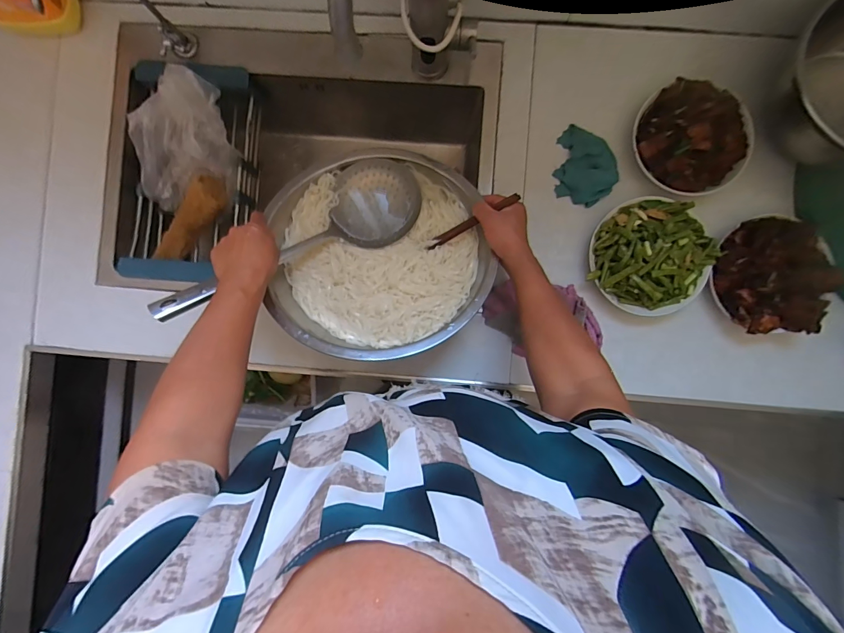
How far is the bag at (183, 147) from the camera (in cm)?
64.4
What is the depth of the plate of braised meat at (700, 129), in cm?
57.6
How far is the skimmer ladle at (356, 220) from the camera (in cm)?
55.8
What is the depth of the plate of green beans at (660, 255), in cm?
58.8
